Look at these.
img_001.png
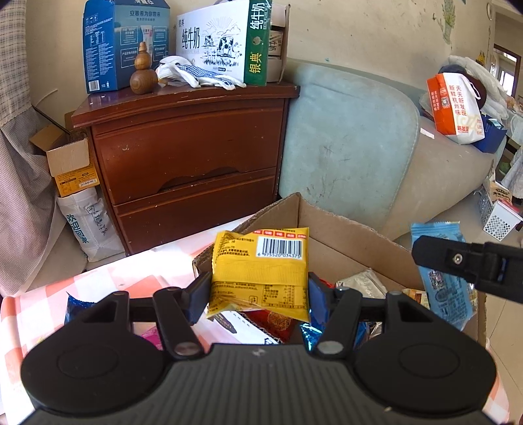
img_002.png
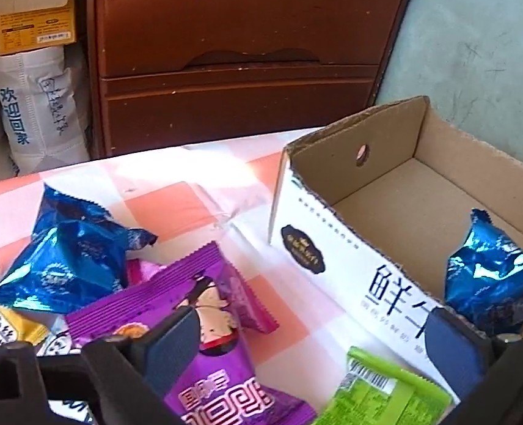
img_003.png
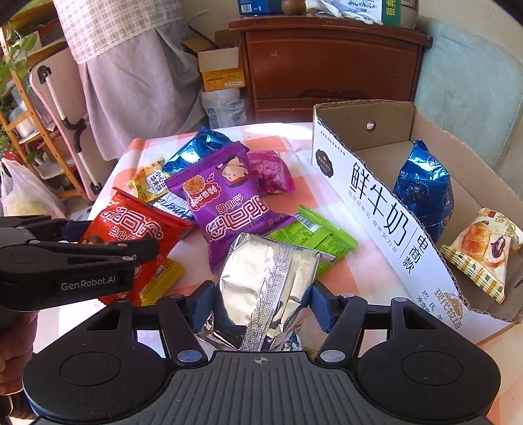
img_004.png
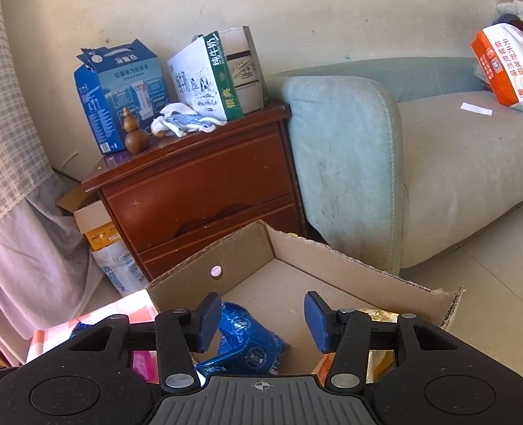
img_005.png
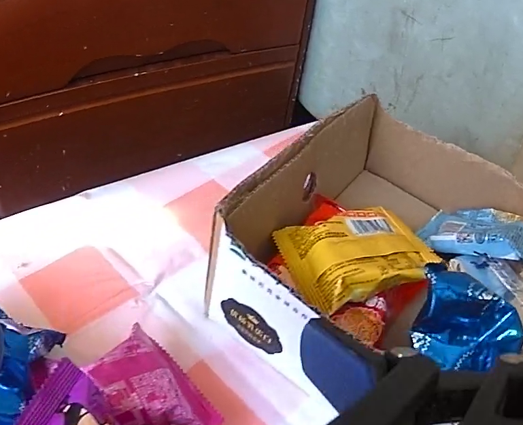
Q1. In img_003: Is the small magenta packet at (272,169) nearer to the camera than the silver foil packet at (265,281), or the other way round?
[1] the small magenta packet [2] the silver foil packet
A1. 2

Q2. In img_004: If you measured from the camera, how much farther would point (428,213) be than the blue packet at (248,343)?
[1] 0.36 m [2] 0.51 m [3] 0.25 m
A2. 3

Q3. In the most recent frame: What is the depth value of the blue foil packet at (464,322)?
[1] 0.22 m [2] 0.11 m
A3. 1

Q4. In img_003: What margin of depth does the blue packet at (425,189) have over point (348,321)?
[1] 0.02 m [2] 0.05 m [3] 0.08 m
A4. 3

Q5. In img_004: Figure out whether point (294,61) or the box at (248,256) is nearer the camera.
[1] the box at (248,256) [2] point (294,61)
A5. 1

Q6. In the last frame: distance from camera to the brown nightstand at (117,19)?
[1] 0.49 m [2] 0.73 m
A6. 1

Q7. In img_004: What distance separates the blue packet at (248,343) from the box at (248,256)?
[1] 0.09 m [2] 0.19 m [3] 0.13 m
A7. 2

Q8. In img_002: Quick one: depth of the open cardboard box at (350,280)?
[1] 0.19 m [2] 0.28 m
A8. 2

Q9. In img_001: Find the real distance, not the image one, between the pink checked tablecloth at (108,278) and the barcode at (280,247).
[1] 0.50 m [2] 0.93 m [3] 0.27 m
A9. 3

